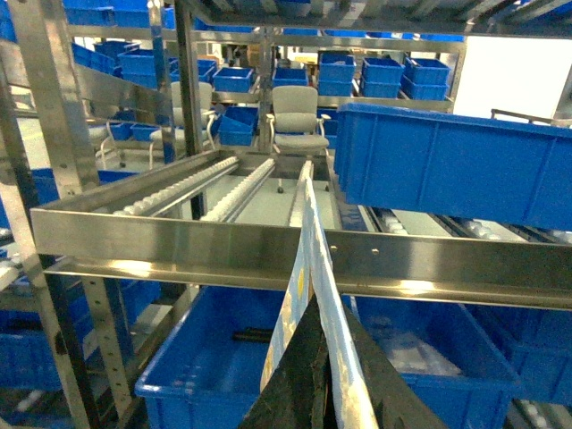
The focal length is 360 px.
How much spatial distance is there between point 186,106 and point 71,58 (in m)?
0.605

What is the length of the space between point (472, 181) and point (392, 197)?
0.135 metres

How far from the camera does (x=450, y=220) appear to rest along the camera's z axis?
71.4 cm

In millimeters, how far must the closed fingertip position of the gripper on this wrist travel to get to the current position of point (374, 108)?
523

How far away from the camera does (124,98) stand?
0.942 m

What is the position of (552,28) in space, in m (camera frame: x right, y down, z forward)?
(0.833, -0.631, 1.153)

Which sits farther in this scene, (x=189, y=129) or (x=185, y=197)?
(x=189, y=129)

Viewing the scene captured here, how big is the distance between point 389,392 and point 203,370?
1.025m

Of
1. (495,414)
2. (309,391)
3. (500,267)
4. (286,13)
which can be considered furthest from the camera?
(286,13)

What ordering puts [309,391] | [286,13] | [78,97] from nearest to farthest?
[309,391]
[78,97]
[286,13]

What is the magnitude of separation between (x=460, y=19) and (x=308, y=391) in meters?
1.363

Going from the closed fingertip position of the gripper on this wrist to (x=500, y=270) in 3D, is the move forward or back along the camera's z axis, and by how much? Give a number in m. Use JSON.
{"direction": "forward", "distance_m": 0.403}

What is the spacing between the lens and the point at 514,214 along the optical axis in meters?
0.631

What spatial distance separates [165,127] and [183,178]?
292mm

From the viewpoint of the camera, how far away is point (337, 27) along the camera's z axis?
3.800 ft

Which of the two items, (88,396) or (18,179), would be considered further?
(88,396)

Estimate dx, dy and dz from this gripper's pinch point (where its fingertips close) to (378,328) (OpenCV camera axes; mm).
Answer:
(276, 326, 1098)

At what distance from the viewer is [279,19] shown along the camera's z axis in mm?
1162

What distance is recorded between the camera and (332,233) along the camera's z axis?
1.621 ft

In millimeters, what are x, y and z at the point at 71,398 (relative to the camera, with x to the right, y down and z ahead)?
(-508, 399, 822)

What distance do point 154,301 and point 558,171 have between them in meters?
1.400

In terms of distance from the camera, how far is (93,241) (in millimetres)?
526

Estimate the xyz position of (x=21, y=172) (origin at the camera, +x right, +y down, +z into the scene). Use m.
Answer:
(-0.468, -0.090, 0.615)

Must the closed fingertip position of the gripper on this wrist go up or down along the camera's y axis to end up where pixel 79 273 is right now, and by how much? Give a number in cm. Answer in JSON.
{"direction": "down", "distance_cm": 5.5}

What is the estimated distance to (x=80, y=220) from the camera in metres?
0.514

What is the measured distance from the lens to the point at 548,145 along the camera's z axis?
58.1 cm

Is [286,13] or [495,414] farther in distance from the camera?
[286,13]
